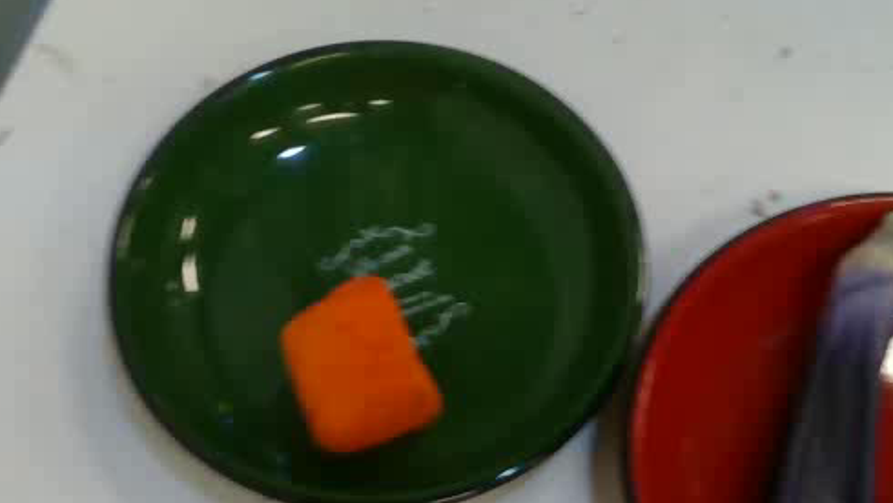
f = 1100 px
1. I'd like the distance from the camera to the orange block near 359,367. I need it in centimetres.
41.9 cm
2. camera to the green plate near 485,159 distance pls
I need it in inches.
20.2 in
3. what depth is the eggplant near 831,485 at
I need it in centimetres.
42.5 cm
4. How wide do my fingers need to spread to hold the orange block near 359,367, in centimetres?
5.0 cm
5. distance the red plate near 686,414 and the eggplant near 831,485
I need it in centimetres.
6.6 cm
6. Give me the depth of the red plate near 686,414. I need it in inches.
18.2 in
